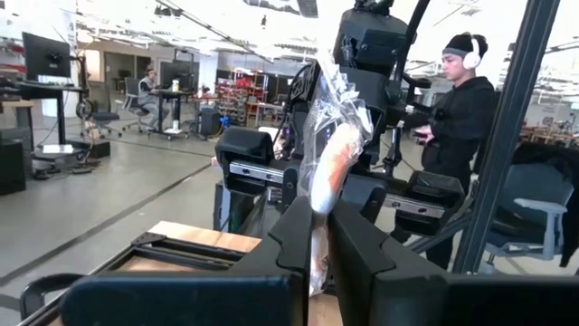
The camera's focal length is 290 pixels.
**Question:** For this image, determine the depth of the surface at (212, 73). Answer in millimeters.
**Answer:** about 5433 mm

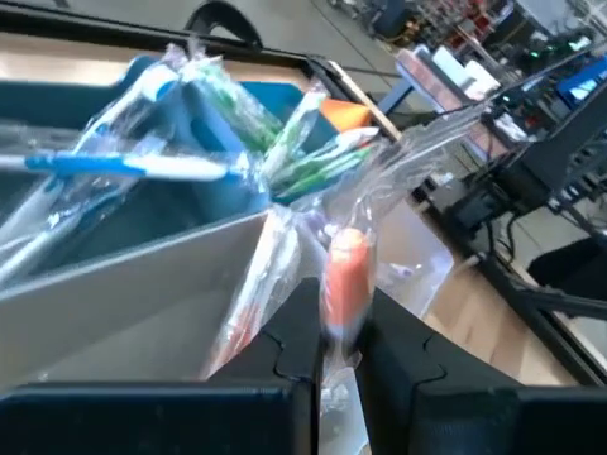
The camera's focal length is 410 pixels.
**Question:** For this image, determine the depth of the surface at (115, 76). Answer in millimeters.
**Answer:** about 373 mm

